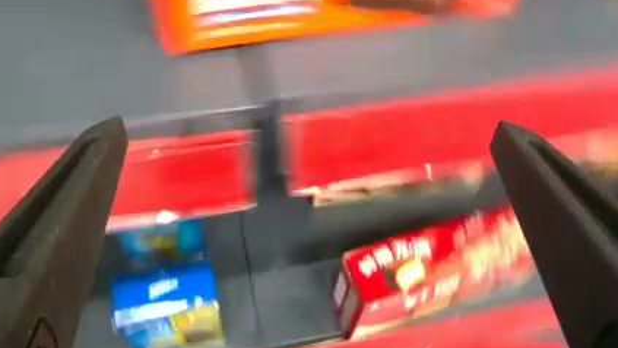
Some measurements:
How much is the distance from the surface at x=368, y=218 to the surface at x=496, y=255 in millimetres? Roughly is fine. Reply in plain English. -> 178 mm
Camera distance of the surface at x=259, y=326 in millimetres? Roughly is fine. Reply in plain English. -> It's about 572 mm away.
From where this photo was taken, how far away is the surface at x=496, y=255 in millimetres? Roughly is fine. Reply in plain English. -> Around 528 mm.
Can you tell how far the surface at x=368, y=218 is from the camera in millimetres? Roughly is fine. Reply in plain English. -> Depth: 658 mm.
